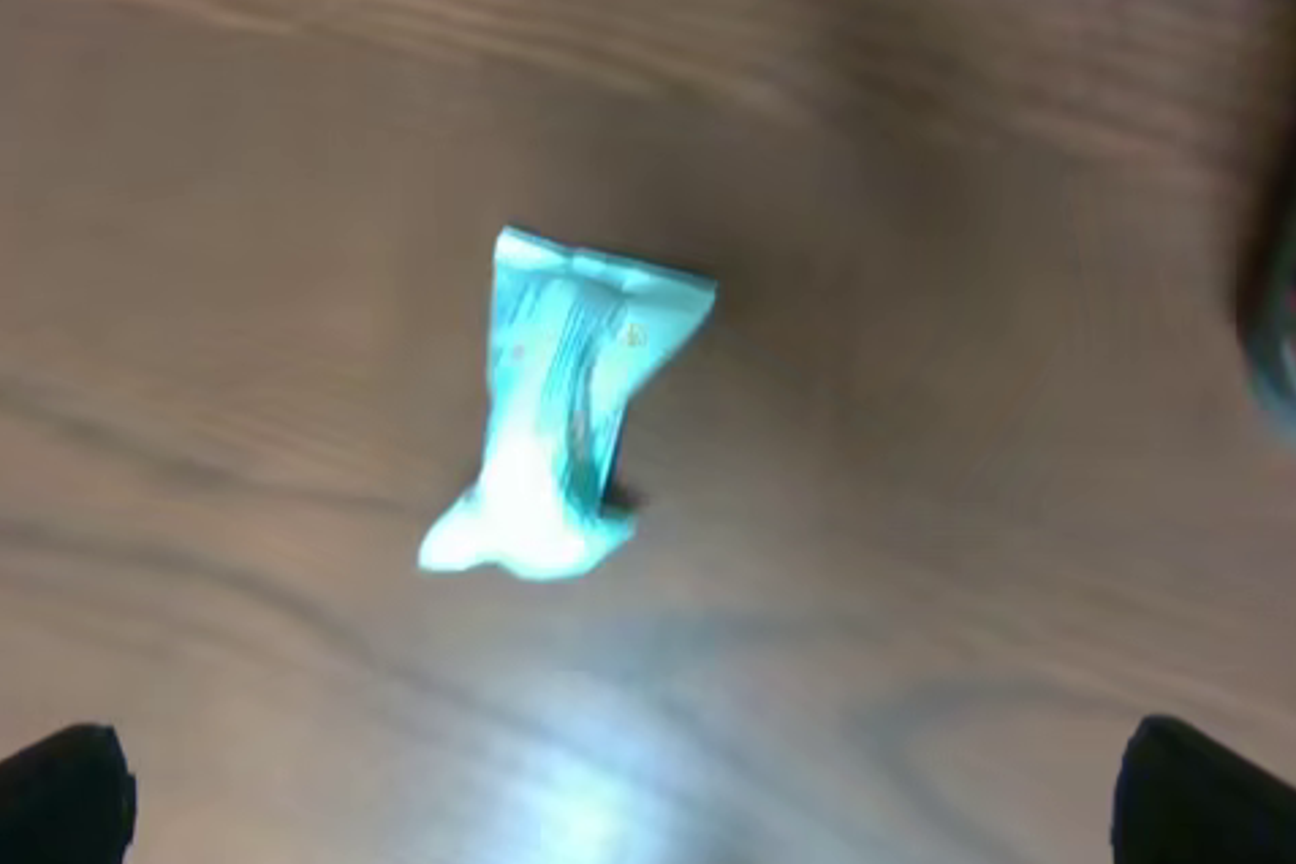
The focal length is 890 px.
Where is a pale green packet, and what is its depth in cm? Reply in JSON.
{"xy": [599, 313], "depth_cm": 31.2}
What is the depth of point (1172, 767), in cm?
8.1
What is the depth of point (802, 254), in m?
0.338
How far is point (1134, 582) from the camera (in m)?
0.308
